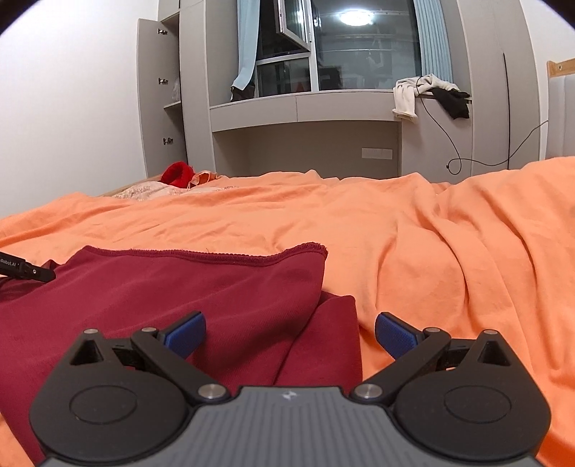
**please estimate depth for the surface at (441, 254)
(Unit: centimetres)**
23.7

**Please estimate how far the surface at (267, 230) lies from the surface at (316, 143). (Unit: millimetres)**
1885

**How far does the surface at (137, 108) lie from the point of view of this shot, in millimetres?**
1596

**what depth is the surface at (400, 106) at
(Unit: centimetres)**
123.6

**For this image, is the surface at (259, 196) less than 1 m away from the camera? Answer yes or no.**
yes

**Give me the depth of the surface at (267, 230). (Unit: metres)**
0.376

